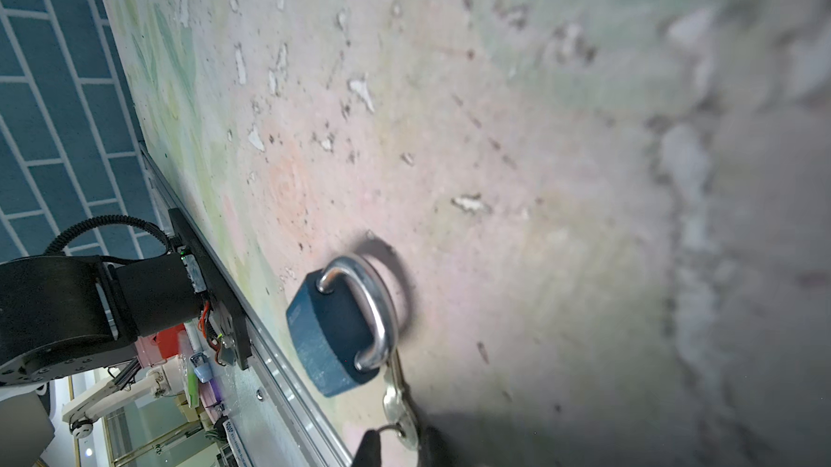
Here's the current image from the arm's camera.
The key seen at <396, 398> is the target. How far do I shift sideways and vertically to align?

0.0 in right, 0.3 in up

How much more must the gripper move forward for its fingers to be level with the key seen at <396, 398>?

0.3 in

